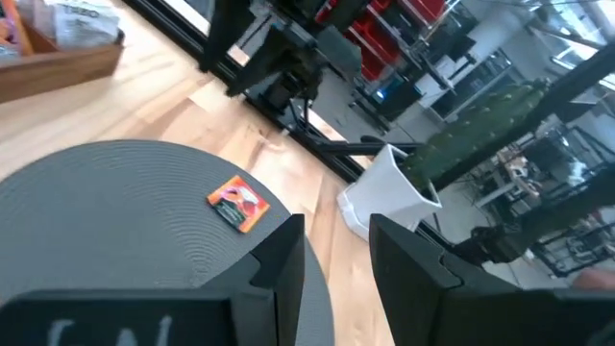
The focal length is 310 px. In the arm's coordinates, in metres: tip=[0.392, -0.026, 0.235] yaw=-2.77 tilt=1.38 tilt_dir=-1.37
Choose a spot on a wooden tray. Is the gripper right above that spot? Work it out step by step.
Wooden tray: pixel (48, 71)
Spot straight below the gripper: below the image
Error right in the image ≈ -0.207 m
Error up in the image ≈ 0.245 m
Image right, in the arm's axes = (cos(yaw), sin(yaw)) = (cos(-2.77), sin(-2.77)) = (-0.932, -0.363)
Image up, in the arm's axes = (-sin(yaw), cos(yaw)) = (0.363, -0.932)
Move = error right · image right + error up · image up = -0.207 · (-0.932, -0.363) + 0.245 · (0.363, -0.932) = (0.282, -0.153) m
New position = tip + move = (0.392, -0.026) + (0.282, -0.153) = (0.674, -0.179) m
Length of the move = √(0.282² + (-0.153)²) = 0.321 m
Lined up (within 0.02 m)? 0.321 ≥ 0.02, so no
